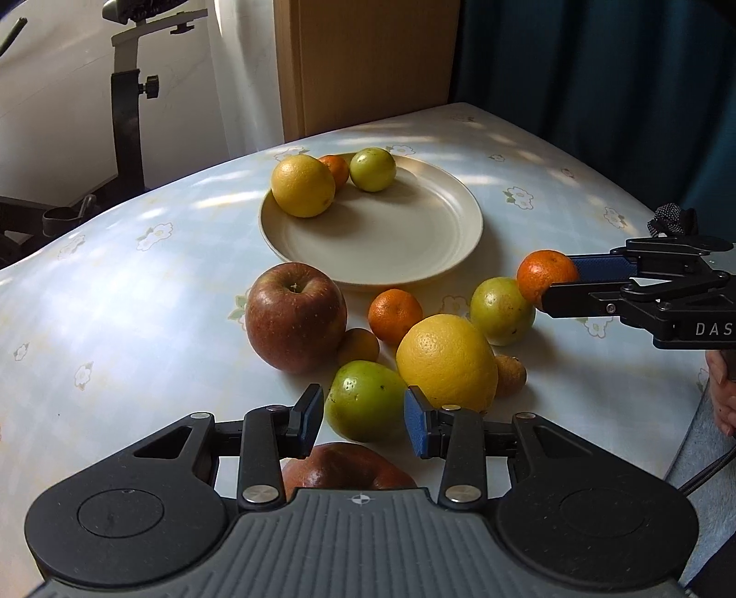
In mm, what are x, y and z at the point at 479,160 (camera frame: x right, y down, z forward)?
(157, -201, 407)

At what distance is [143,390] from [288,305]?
0.133 metres

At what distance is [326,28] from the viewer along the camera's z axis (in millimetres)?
354

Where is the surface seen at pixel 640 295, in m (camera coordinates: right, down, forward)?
(0.133, -0.007, 0.124)

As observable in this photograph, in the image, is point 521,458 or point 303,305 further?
point 303,305

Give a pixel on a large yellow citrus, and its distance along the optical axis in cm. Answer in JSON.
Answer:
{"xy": [446, 361], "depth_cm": 17.5}

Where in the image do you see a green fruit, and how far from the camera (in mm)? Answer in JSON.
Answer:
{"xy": [373, 169], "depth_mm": 318}

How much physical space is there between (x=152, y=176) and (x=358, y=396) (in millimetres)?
1056

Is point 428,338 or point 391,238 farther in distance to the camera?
point 391,238

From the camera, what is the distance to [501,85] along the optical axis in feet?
1.710

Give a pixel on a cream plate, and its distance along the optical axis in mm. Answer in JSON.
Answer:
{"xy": [405, 239], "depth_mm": 298}

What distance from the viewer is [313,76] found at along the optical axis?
0.407m

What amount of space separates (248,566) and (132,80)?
79.2 cm

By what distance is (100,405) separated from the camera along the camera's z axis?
0.641ft

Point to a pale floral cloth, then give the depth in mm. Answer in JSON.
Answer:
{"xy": [115, 299], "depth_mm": 257}

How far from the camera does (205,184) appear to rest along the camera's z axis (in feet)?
1.209

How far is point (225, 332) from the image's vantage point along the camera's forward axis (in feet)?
0.785

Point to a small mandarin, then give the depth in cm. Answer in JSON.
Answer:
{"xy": [337, 168], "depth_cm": 32.1}

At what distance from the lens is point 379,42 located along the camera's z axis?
410 mm

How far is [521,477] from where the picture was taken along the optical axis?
72 mm

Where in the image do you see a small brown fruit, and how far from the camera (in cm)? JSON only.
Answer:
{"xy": [509, 375], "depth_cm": 19.7}

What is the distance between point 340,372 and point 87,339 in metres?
0.234

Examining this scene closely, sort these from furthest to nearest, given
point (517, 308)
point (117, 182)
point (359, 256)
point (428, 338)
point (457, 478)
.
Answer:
point (117, 182) > point (359, 256) > point (517, 308) > point (428, 338) > point (457, 478)
